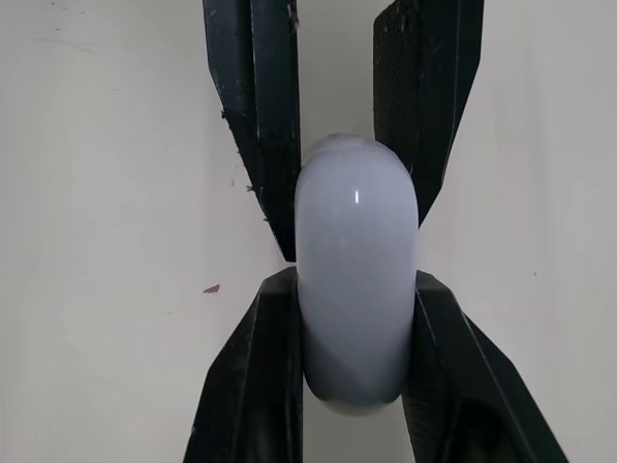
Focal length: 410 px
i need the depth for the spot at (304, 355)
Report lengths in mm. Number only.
73
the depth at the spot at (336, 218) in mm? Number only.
63
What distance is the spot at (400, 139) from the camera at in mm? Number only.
84
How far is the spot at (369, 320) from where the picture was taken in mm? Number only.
65
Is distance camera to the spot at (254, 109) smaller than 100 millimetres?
Yes
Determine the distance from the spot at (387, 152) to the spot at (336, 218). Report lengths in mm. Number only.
16
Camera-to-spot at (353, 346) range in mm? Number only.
65
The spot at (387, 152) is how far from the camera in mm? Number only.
70
